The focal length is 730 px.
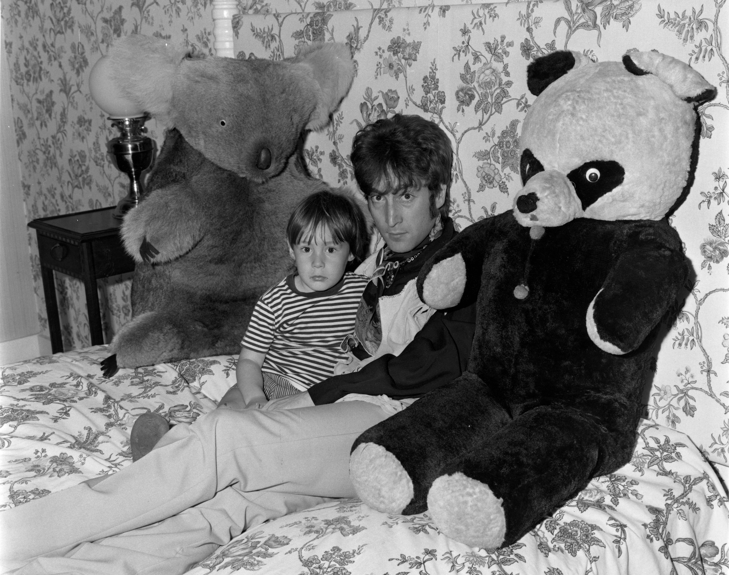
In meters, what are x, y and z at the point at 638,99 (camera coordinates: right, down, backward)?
(0.40, -0.27, -1.06)

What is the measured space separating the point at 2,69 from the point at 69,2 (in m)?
0.56

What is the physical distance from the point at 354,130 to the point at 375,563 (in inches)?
43.3

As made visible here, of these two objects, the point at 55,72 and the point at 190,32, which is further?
the point at 55,72

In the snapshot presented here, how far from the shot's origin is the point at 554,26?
1.33m

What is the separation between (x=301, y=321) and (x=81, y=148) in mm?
1716

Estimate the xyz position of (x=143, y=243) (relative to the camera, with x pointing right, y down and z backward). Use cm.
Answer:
(-53, -10, -174)

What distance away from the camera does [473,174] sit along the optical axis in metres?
1.53

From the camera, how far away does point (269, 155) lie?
168cm

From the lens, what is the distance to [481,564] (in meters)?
0.97

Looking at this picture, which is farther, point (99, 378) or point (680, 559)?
point (99, 378)

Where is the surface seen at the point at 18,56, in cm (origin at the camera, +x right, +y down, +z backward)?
(-143, -96, -303)

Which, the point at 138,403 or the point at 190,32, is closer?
the point at 138,403

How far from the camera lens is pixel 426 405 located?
116cm

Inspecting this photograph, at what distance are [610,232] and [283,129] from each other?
0.86m

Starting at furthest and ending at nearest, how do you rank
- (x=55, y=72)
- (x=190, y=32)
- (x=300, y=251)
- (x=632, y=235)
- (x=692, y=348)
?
(x=55, y=72), (x=190, y=32), (x=300, y=251), (x=692, y=348), (x=632, y=235)

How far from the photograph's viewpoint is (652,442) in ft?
4.12

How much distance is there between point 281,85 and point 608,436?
1.06m

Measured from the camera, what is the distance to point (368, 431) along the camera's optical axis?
1.12 meters

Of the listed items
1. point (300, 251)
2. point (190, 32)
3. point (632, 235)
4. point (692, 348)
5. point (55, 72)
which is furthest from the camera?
point (55, 72)

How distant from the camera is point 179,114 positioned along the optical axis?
5.60 feet

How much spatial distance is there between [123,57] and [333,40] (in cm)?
50

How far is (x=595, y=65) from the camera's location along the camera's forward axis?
3.68 ft
